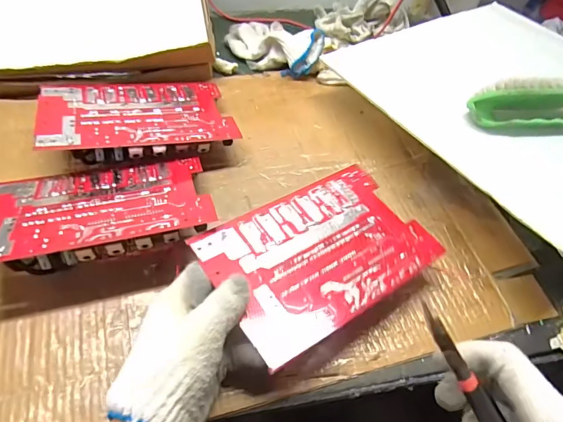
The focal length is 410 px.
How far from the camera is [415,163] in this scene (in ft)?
1.608

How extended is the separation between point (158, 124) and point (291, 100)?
0.609ft

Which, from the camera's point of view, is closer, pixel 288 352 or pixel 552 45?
pixel 288 352

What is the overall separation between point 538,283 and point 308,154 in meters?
0.275

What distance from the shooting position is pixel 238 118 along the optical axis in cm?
50.6

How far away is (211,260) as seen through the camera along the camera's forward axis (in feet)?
1.091

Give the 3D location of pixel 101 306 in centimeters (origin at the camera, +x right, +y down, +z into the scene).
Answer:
(-15.9, 8.5, 35.7)

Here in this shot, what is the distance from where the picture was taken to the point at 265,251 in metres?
0.347

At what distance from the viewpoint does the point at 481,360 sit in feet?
0.847

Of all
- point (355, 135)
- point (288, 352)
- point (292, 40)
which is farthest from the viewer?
point (292, 40)

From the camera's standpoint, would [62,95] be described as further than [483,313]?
Yes

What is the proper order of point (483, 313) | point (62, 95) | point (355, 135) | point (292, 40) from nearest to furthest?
1. point (483, 313)
2. point (62, 95)
3. point (355, 135)
4. point (292, 40)

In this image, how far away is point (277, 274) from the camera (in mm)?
334

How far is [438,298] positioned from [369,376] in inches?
4.15

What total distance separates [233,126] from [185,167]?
0.247ft

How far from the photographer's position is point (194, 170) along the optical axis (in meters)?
0.417

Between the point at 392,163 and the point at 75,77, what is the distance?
0.386m

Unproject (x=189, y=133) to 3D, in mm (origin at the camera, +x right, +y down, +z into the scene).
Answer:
(-97, -81, 428)

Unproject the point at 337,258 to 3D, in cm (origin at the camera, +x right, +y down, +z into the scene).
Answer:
(4.9, 4.1, 35.3)

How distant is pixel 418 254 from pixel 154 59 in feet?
1.216

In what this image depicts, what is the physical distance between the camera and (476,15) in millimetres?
573

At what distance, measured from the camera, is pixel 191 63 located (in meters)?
0.509

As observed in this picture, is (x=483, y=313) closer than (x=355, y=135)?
Yes
